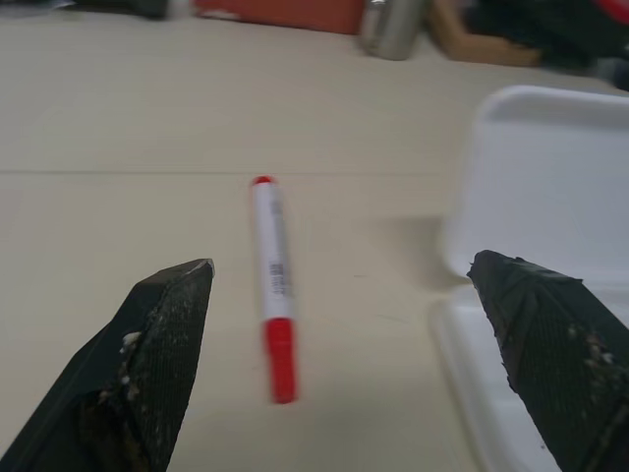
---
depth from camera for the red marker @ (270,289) 20.9 cm
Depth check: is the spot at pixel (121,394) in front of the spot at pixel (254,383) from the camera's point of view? Yes
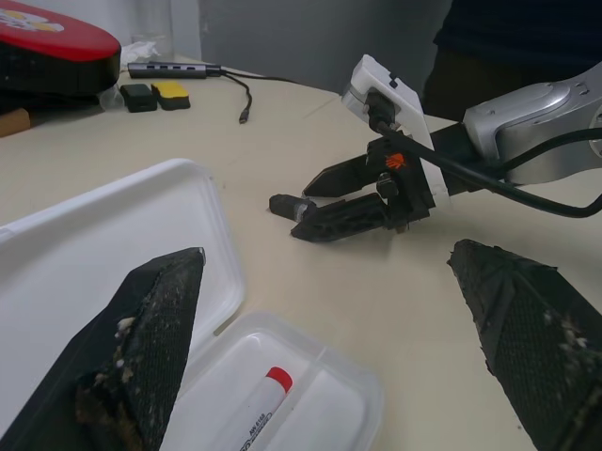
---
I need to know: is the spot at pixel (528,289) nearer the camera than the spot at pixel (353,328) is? Yes
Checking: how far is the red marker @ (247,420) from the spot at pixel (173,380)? 11.5 cm
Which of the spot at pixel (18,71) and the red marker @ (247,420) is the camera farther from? The spot at pixel (18,71)
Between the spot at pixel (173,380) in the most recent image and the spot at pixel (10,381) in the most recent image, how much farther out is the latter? 5.6 cm
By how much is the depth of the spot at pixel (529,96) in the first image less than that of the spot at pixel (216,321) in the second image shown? 4.0 cm
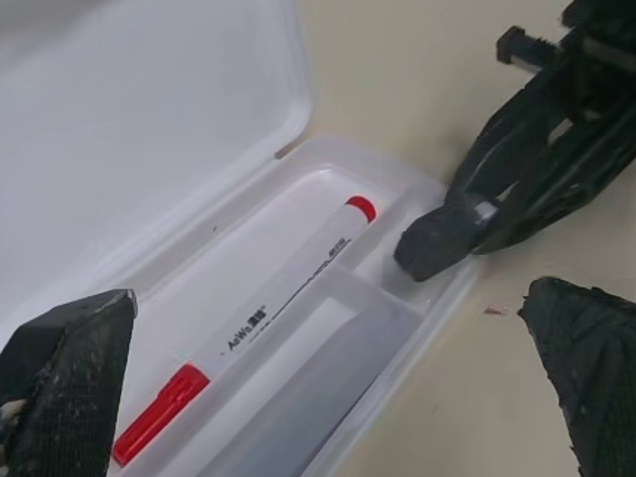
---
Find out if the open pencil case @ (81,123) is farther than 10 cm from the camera Yes
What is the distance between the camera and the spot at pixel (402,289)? 21.7 cm
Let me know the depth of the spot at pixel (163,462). 16.6 cm
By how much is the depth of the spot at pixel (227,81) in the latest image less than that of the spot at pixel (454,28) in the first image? 27.0 cm
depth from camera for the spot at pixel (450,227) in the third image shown 19.3 cm
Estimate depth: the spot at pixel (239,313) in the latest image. 20.3 cm
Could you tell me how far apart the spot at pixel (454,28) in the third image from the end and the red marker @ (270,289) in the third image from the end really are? 46.5 cm
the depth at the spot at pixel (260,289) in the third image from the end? 20.9 cm
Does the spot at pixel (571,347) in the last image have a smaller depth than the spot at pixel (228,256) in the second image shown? Yes
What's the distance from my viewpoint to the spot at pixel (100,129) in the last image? 18.9 cm
